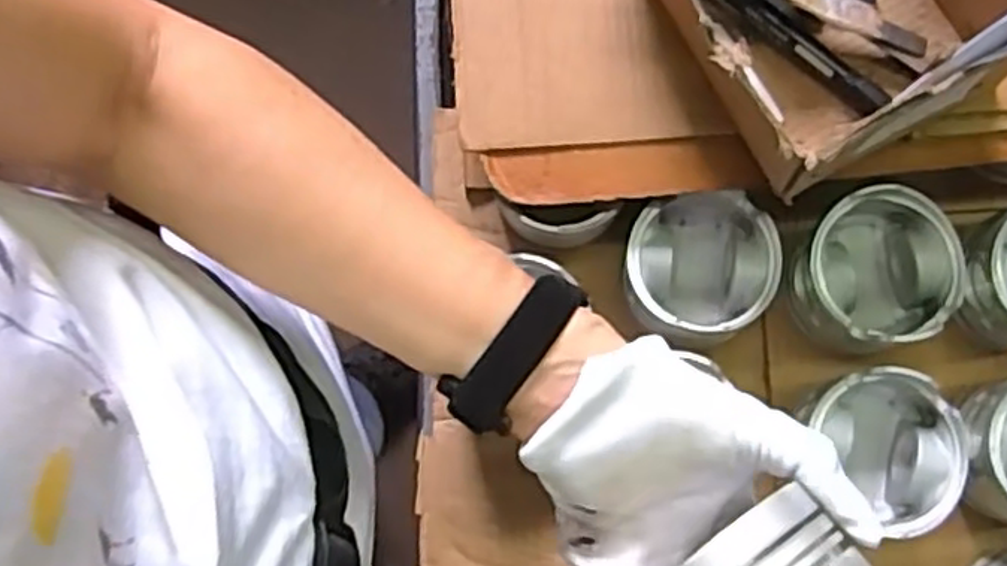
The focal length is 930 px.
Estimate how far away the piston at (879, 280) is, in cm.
58.2
